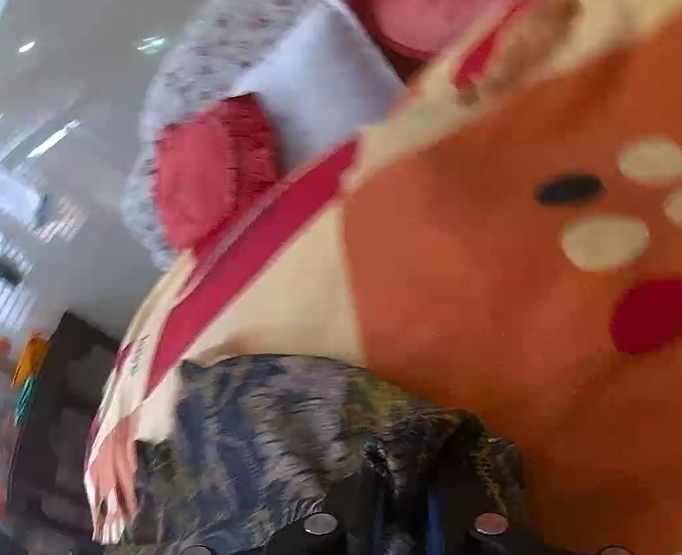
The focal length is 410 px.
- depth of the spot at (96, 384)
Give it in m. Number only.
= 1.838
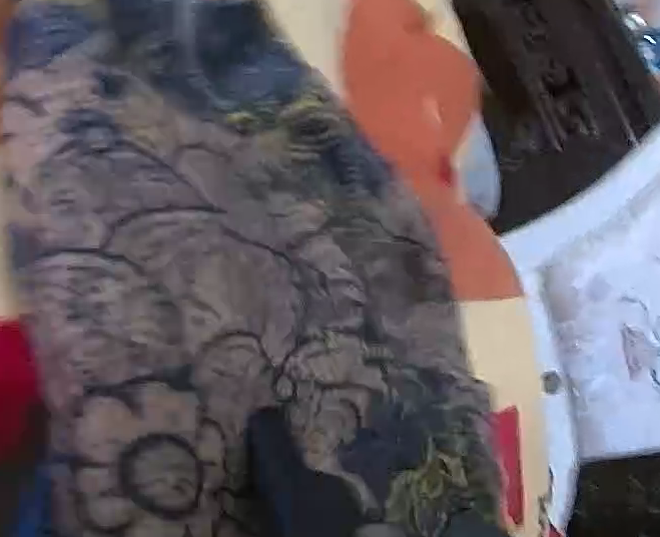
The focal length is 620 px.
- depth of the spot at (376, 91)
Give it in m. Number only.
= 0.304
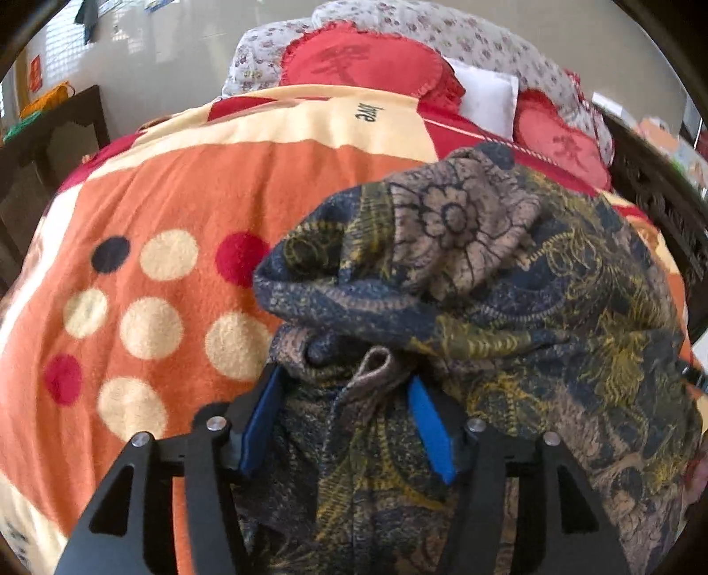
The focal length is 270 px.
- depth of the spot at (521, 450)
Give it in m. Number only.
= 0.062
